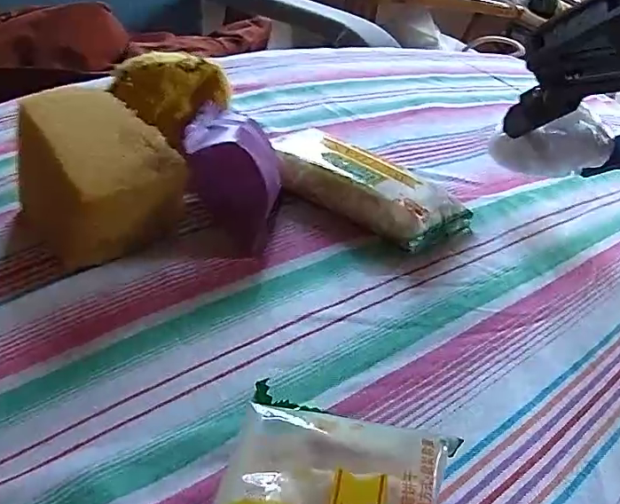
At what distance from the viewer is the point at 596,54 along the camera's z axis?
186 mm

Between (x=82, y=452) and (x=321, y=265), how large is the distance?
0.122 m

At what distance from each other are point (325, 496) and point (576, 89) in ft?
0.660

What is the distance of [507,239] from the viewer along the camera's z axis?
0.269m

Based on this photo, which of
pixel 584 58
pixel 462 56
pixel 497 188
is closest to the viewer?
pixel 584 58

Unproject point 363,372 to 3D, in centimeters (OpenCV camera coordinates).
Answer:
(1.8, 4.0, 17.8)

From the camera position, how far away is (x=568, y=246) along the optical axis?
0.277 m

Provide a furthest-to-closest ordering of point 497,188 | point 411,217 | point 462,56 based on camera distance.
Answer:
point 462,56 > point 497,188 > point 411,217

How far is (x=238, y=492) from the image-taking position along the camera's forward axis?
105mm

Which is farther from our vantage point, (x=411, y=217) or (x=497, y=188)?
(x=497, y=188)

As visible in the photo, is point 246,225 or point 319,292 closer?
point 319,292

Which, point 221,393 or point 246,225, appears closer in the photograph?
point 221,393

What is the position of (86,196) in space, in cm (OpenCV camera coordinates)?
(-7.8, -2.3, 18.2)

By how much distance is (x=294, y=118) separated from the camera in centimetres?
35.4

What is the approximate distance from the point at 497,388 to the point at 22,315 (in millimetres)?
174

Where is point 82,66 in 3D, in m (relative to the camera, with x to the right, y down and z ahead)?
(-0.209, -0.190, 0.470)

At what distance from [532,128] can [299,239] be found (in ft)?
0.429

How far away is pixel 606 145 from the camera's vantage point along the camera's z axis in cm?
24.8

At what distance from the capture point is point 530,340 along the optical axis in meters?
0.205

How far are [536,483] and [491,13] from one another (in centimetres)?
116.7

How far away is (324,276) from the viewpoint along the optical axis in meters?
0.220

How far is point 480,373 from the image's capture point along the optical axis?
0.606 ft
